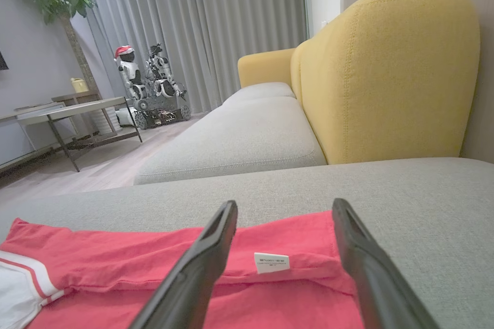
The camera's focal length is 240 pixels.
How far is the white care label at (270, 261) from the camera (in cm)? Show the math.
Real size ≈ 2.7 cm
Edges: (255, 263), (288, 259)
Size in the image = √((288 − 255)² + (263 − 259)²) = 33 px
Depth = focal length × real size ÷ size in the image = 240 × 2.7 ÷ 33 = 19.6 cm
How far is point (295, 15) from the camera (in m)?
3.11
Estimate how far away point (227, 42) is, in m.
3.26
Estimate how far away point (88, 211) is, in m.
0.39
